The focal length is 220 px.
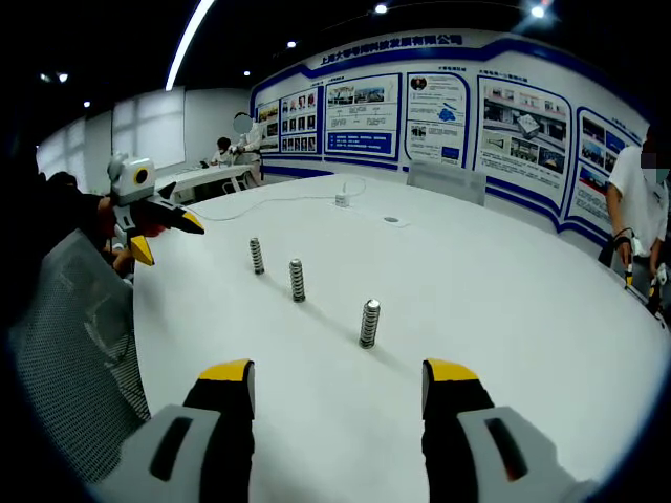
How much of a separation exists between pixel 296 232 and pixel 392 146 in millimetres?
2181

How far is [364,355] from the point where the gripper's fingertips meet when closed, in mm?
92

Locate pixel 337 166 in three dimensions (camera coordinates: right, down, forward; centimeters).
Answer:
(-3.1, -128.0, 283.6)

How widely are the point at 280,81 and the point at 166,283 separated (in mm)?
4277

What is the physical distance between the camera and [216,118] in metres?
3.45

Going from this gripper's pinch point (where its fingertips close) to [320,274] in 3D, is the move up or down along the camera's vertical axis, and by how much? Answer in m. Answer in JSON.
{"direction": "up", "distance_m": 0.040}

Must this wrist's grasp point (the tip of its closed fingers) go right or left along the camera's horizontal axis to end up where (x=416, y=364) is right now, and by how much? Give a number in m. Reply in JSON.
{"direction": "right", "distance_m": 0.074}

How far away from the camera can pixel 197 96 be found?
2899 mm

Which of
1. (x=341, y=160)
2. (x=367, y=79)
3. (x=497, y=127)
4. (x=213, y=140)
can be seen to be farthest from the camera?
(x=213, y=140)

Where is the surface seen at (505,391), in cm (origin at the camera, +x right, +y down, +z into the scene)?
(17.2, 13.6, 14.9)

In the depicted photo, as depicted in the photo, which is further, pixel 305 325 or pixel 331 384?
pixel 305 325

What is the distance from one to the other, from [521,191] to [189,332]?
226.3 centimetres

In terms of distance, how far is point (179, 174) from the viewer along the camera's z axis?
2567 mm

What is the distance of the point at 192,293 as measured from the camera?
10.82 inches

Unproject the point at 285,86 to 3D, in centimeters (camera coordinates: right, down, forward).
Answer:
(-92.9, -300.8, 288.9)

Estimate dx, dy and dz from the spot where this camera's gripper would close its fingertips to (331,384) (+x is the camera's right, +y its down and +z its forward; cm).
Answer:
(-1.1, 5.1, 5.3)

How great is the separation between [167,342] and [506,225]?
3.126ft

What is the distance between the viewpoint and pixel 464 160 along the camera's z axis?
1.69 m

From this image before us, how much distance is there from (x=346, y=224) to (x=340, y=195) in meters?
0.15

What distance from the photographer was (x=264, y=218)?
1.830ft

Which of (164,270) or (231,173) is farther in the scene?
(231,173)

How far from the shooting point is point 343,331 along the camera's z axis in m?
0.24

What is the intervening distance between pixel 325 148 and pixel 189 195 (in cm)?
269.3

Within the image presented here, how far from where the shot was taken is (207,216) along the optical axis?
58.9 cm

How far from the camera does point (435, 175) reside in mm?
1016

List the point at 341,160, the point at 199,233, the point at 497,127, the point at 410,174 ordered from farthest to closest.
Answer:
the point at 341,160, the point at 497,127, the point at 410,174, the point at 199,233

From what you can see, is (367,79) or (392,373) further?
(367,79)
